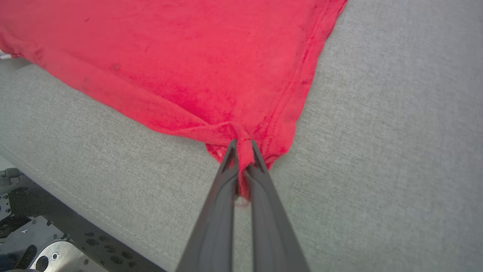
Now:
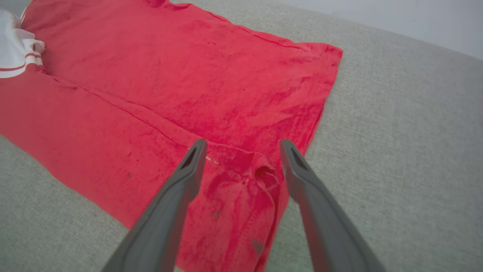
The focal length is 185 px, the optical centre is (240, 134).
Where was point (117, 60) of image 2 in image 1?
out of view
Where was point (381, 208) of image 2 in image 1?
[396, 58]
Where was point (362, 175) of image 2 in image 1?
[382, 37]
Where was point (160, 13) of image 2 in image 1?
out of view
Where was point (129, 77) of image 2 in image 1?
out of view
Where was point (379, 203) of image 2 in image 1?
[395, 55]
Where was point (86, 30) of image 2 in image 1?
out of view
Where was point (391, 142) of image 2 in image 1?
[405, 20]
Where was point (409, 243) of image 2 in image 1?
[419, 81]
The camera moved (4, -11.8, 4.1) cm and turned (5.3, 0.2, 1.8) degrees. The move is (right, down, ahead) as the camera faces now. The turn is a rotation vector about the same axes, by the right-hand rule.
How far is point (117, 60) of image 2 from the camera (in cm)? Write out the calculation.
Same point in image 1: out of view, so can't triangulate
Depth by eye ≈ 20.6 cm
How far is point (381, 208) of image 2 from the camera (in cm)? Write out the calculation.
Same point in image 1: (396, 58)
Lens distortion: too large to triangulate
Depth by eye ≈ 13.6 cm
